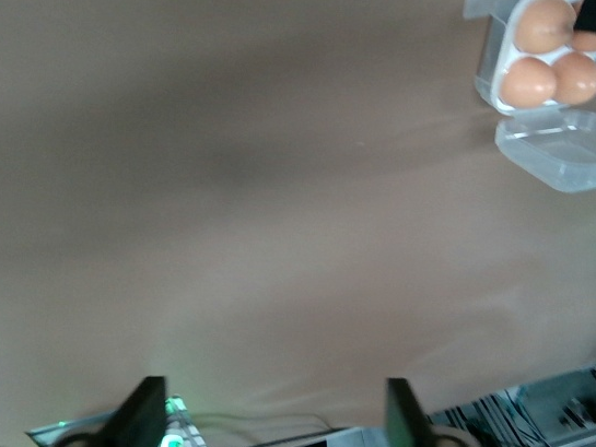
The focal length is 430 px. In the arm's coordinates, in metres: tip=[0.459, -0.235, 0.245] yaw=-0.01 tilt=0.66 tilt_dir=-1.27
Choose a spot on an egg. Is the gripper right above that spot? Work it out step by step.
Egg: at (527, 84)
Spot straight below the gripper: (220, 115)
Offset right in the image ≈ 0.254 m
Offset up in the image ≈ 0.016 m
Image right, in the arm's axes = (cos(yaw), sin(yaw)) = (cos(-0.01), sin(-0.01)) = (1.000, -0.010)
Image up, in the arm's axes = (-sin(yaw), cos(yaw)) = (0.010, 1.000)
Move = offset right × image right + offset up × image up = 0.254 × (1.000, -0.010) + 0.016 × (0.010, 1.000) = (0.254, 0.013) m
Goal = tip + move = (0.459, -0.235) + (0.254, 0.013) = (0.713, -0.222) m
Distance to move = √(0.254² + 0.013²) = 0.254 m
Lined up (within 0.02 m)? 0.254 ≥ 0.02, so no
